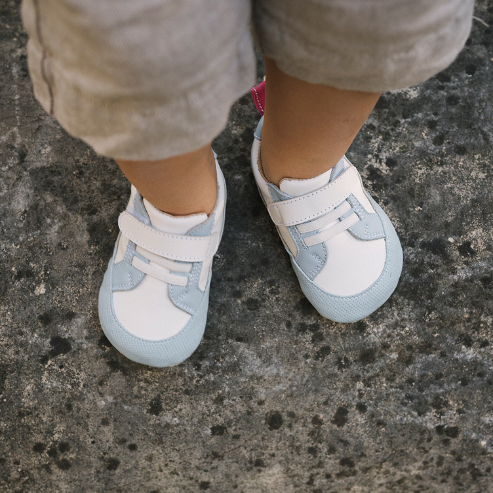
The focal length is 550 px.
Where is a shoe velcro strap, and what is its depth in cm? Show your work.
Position in the image: (168, 241)
Opposite edges: (118, 225), (214, 253)
Size in the image = sqrt((214 - 118)^2 + (253 - 225)^2) = 100 px
Physical size: about 5.5 cm
Depth = focal length * physical size / size in the image = 550 * 5.5 / 100 = 30.2 cm
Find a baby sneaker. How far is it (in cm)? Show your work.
Position in the image: (160, 281)
Opposite edges: (138, 362), (217, 163)
Size in the image = sqrt((217 - 138)^2 + (362 - 163)^2) = 214 px
Physical size: about 12.1 cm
Depth = focal length * physical size / size in the image = 550 * 12.1 / 214 = 31.1 cm
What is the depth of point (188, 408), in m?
0.331
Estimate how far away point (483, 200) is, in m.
0.365
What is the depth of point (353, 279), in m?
0.317
